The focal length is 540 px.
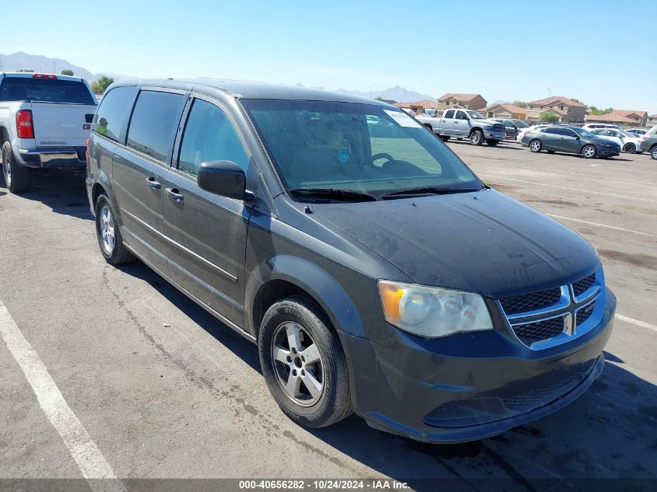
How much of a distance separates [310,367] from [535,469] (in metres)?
1.30

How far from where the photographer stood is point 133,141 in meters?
4.77

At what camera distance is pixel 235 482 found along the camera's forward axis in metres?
2.64

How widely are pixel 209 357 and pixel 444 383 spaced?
6.61 ft

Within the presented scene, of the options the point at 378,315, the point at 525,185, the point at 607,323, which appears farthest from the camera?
the point at 525,185

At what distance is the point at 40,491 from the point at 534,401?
2.43 m

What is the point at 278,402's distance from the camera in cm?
322

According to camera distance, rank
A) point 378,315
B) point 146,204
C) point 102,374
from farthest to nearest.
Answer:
point 146,204 → point 102,374 → point 378,315

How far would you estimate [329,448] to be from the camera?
9.68ft

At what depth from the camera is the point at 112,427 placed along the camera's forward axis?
3036 mm

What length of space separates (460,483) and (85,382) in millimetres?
2407

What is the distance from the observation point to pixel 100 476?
2.66m

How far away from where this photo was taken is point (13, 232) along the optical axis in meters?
6.86

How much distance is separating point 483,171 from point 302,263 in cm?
1491

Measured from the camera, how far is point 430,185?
12.1ft

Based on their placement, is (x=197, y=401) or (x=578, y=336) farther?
(x=197, y=401)

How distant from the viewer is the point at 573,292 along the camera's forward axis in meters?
2.80

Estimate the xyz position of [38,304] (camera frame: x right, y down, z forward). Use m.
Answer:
(-2.55, 0.51, 4.71)

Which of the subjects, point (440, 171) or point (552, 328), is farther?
point (440, 171)

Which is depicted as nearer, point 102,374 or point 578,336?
point 578,336

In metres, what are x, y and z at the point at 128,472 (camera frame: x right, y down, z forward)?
(-1.00, 1.14, 2.68)

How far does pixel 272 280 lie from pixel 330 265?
19.4 inches

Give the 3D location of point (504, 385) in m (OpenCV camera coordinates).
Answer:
(0.82, 0.65, 2.50)
